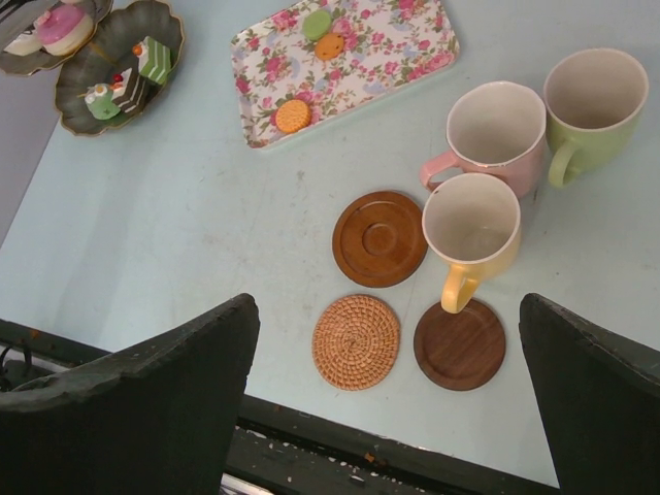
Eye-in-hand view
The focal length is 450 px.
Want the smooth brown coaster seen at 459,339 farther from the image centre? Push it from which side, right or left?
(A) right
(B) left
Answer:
(B) left
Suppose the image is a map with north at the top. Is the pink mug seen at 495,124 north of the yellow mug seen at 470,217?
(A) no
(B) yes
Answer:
(B) yes
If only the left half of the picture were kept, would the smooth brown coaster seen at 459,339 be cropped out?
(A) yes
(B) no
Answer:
(A) yes
